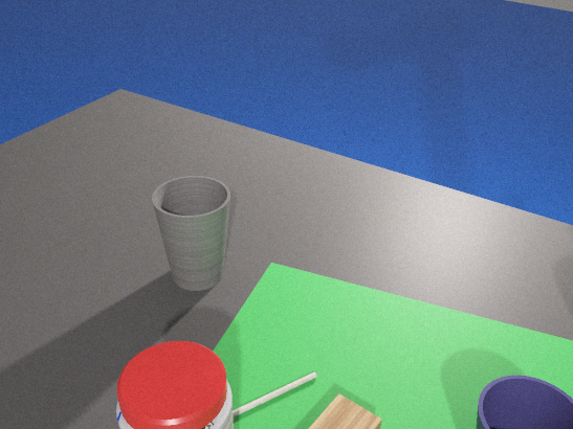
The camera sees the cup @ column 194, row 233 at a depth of 55.2 cm.
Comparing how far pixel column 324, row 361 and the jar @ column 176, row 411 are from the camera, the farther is pixel column 324, row 361.
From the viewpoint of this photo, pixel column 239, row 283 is 61.2 cm away.
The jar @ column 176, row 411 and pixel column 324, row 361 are 21.9 cm apart.
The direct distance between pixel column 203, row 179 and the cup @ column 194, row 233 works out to 6.7 cm.
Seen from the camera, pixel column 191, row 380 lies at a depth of 34.7 cm.
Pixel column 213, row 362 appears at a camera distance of 35.8 cm.
